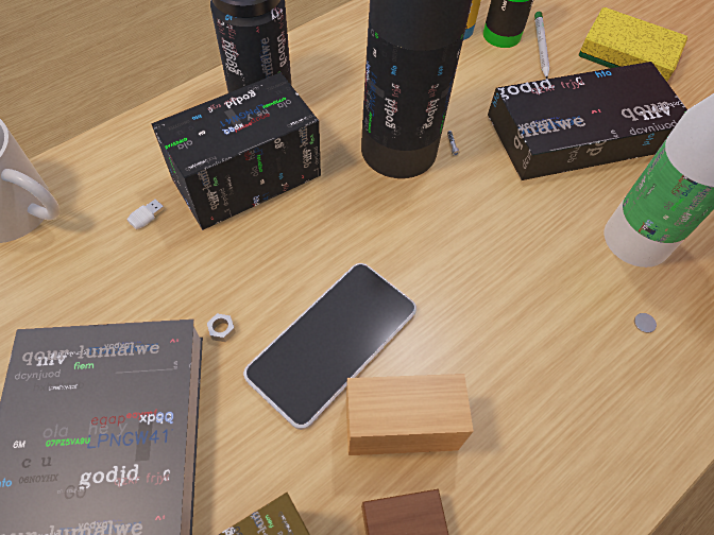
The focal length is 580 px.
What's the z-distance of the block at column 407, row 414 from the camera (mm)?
391
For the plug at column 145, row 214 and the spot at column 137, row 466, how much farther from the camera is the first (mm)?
133
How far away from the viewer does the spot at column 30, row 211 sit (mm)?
502
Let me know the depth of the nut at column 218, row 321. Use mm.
474
